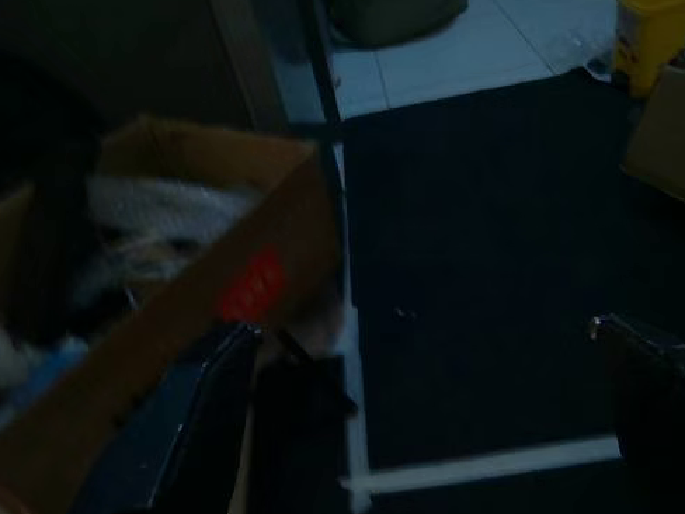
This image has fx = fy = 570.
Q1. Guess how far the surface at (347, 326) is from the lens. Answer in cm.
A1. Approximately 116.0 cm.

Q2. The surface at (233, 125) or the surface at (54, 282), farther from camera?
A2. The surface at (233, 125) is further away.

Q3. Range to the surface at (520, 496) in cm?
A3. It's about 83.3 cm away.

